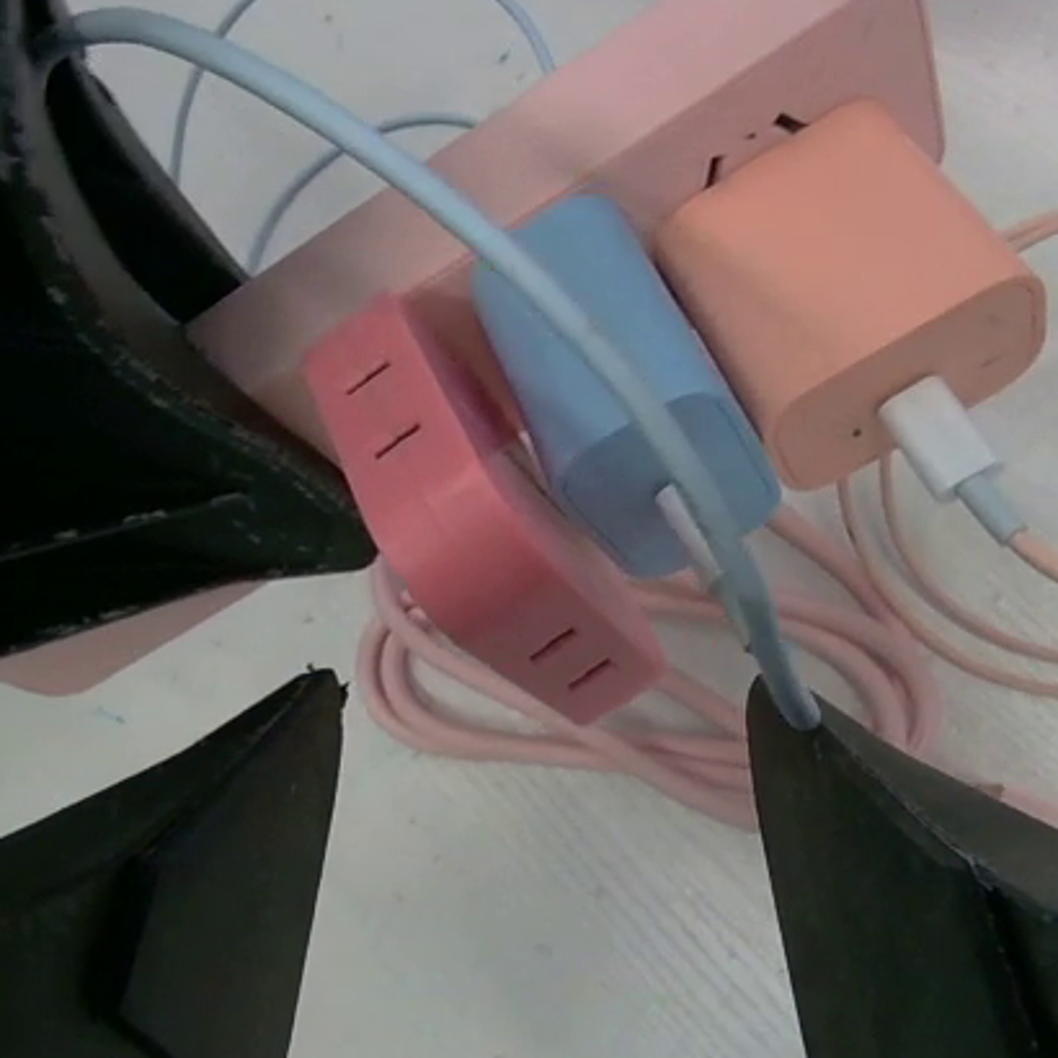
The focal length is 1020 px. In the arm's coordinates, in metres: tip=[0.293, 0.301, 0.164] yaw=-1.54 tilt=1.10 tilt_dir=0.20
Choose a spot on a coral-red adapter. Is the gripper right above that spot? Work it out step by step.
Coral-red adapter: pixel (468, 522)
Going straight down, the gripper lands at: (542, 698)
Gap right in the image: about 0.004 m
Gap up in the image: about 0.018 m
Image right, in the arm's axes = (cos(yaw), sin(yaw)) = (cos(-1.54), sin(-1.54)) = (0.031, -1.000)
Image up, in the arm's axes = (-sin(yaw), cos(yaw)) = (1.000, 0.031)
Move = gap right * image right + gap up * image up = 0.004 * (0.031, -1.000) + 0.018 * (1.000, 0.031) = (0.018, -0.003) m
New position = tip + move = (0.293, 0.301) + (0.018, -0.003) = (0.311, 0.298) m
Distance to move = sqrt(0.018^2 + (-0.003)^2) = 0.018 m
Lined up (within 0.02 m)? 0.018 < 0.02, so yes
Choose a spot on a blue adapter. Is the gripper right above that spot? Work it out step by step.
Blue adapter: pixel (623, 419)
Going straight down, the gripper lands at: (542, 698)
Gap right in the image: about 0.020 m
Gap up in the image: about 0.032 m
Image right, in the arm's axes = (cos(yaw), sin(yaw)) = (cos(-1.54), sin(-1.54)) = (0.031, -1.000)
Image up, in the arm's axes = (-sin(yaw), cos(yaw)) = (1.000, 0.031)
Move = gap right * image right + gap up * image up = 0.020 * (0.031, -1.000) + 0.032 * (1.000, 0.031) = (0.033, -0.019) m
New position = tip + move = (0.293, 0.301) + (0.033, -0.019) = (0.326, 0.282) m
Distance to move = sqrt(0.033^2 + (-0.019)^2) = 0.038 m
Lined up (within 0.02 m)? 0.038 >= 0.02, so no
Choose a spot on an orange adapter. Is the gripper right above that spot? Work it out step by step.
Orange adapter: pixel (842, 290)
Going straight down, the gripper lands at: (542, 698)
Gap right in the image: about 0.047 m
Gap up in the image: about 0.052 m
Image right, in the arm's axes = (cos(yaw), sin(yaw)) = (cos(-1.54), sin(-1.54)) = (0.031, -1.000)
Image up, in the arm's axes = (-sin(yaw), cos(yaw)) = (1.000, 0.031)
Move = gap right * image right + gap up * image up = 0.047 * (0.031, -1.000) + 0.052 * (1.000, 0.031) = (0.053, -0.045) m
New position = tip + move = (0.293, 0.301) + (0.053, -0.045) = (0.346, 0.256) m
Distance to move = sqrt(0.053^2 + (-0.045)^2) = 0.070 m
Lined up (within 0.02 m)? 0.070 >= 0.02, so no
